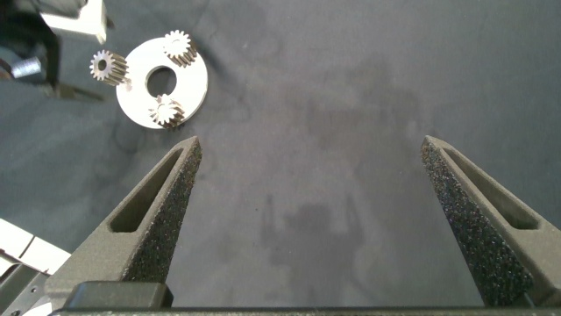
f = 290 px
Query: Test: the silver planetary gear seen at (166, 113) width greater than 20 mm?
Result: Yes.
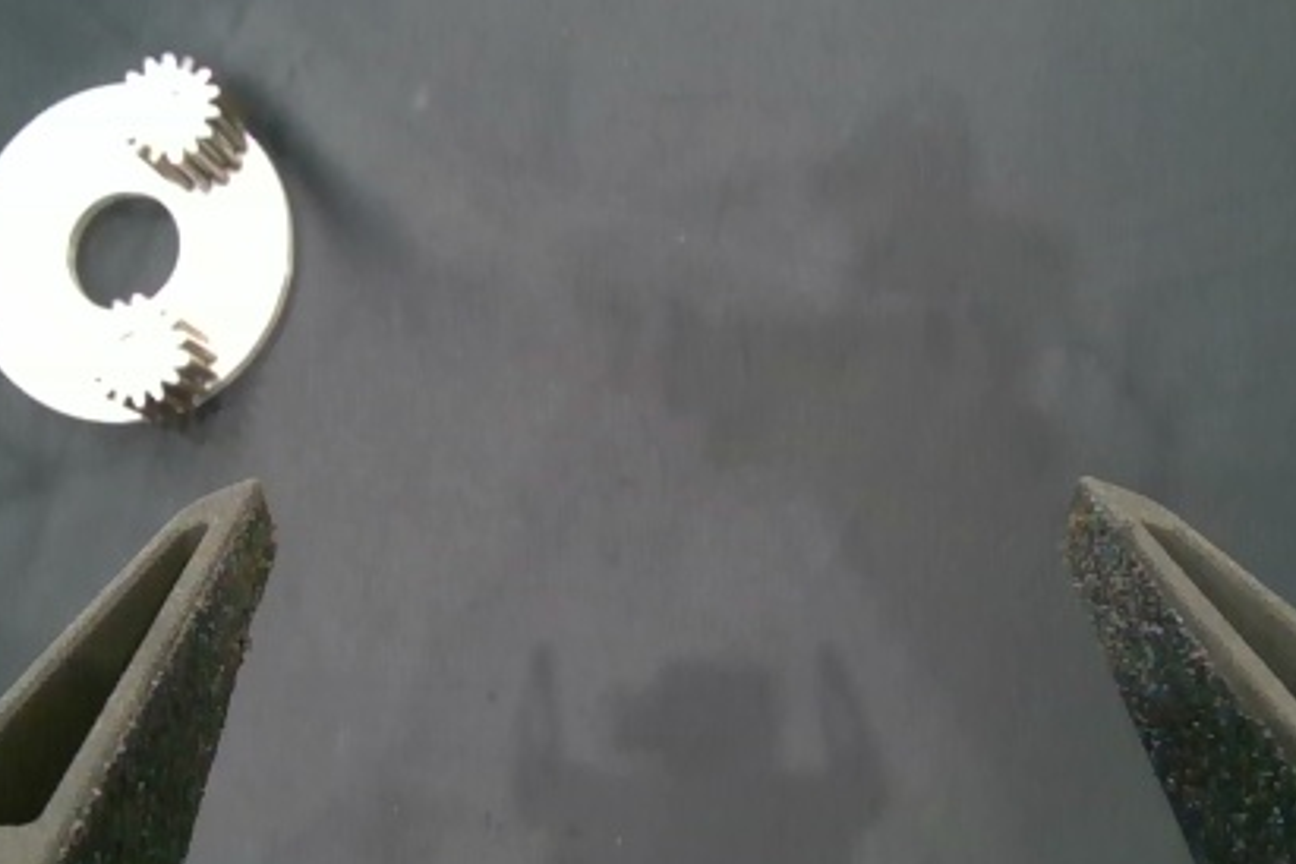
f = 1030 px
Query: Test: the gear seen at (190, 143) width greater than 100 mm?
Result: No.
